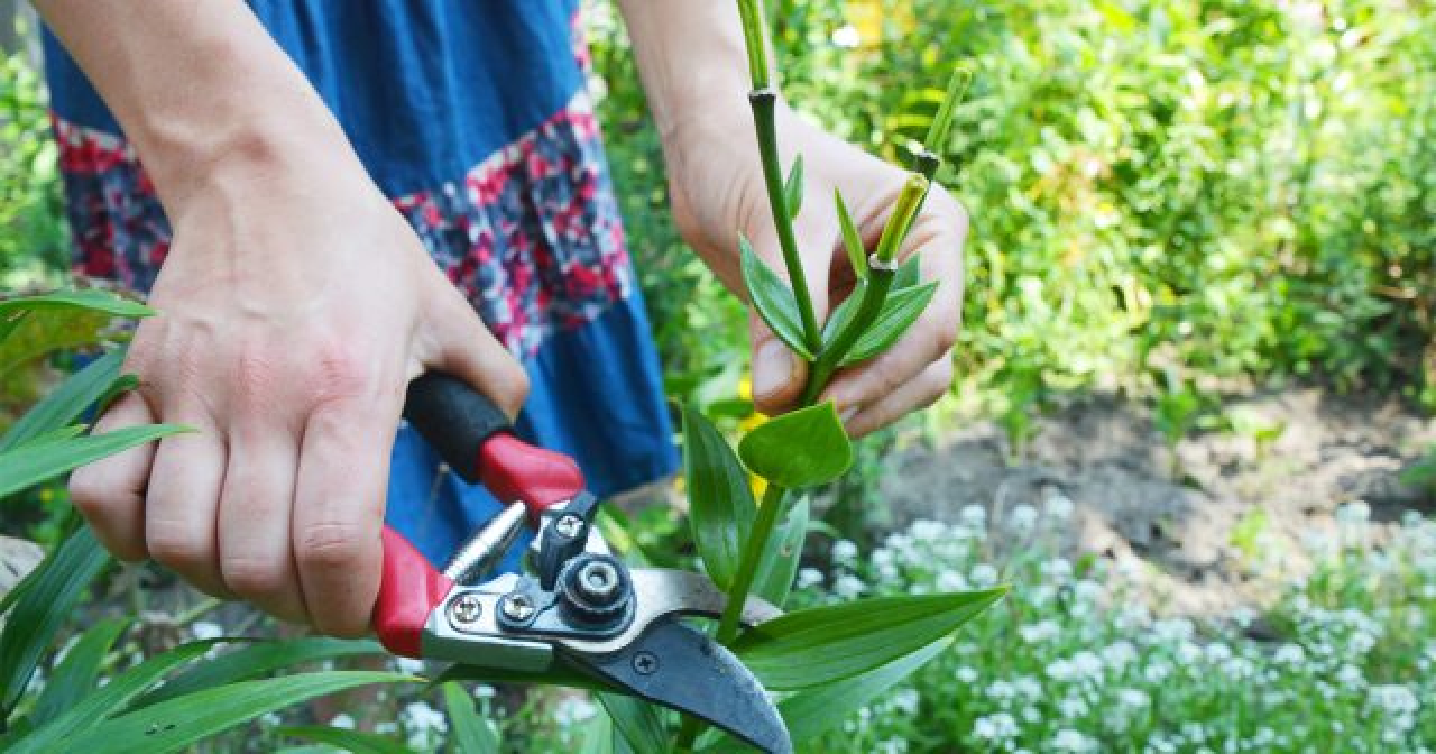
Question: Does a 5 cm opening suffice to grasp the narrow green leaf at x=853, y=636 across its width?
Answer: yes

